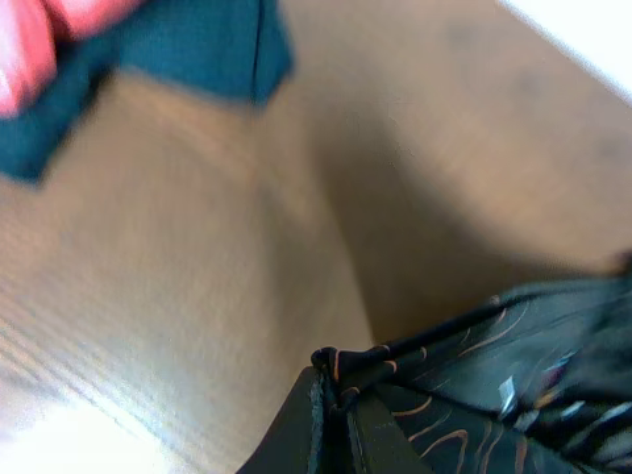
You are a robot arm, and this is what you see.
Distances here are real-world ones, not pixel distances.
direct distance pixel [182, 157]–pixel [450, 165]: 0.228 meters
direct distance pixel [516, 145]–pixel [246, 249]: 0.277 meters
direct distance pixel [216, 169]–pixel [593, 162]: 0.372 meters
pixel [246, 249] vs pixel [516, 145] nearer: pixel [246, 249]
